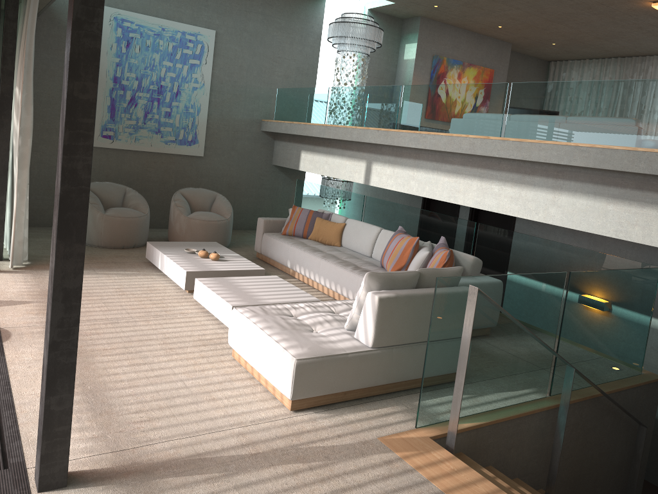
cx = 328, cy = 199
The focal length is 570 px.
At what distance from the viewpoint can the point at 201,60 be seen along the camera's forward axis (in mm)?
9156

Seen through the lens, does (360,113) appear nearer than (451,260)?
No

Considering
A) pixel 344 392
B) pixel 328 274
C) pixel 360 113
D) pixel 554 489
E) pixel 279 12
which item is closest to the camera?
pixel 344 392

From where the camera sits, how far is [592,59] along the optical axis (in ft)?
42.3

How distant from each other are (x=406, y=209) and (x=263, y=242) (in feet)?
6.61

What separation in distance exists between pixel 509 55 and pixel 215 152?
6864 mm

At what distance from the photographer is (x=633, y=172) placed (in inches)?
188

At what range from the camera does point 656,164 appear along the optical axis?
14.2 feet

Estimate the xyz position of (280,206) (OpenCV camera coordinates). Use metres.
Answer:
(-0.89, 0.14, 10.39)

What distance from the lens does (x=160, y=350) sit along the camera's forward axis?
4334 millimetres

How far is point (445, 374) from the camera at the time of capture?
367 centimetres

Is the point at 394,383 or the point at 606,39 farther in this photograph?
the point at 606,39

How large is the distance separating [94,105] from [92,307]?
3181mm

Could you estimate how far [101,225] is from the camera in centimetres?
735

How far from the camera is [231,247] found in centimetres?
840

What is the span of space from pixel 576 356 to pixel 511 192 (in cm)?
186

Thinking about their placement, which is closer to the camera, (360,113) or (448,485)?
(448,485)

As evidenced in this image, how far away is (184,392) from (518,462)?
2411mm

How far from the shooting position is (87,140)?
246 centimetres

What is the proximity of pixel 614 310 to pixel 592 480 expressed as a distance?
1416 millimetres

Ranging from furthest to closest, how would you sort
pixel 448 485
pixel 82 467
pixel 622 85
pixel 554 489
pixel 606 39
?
pixel 606 39 > pixel 622 85 > pixel 554 489 > pixel 448 485 > pixel 82 467

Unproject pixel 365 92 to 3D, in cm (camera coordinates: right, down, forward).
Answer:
(50, -147, 781)

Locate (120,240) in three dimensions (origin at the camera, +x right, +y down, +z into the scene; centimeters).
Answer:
(-273, 54, 744)
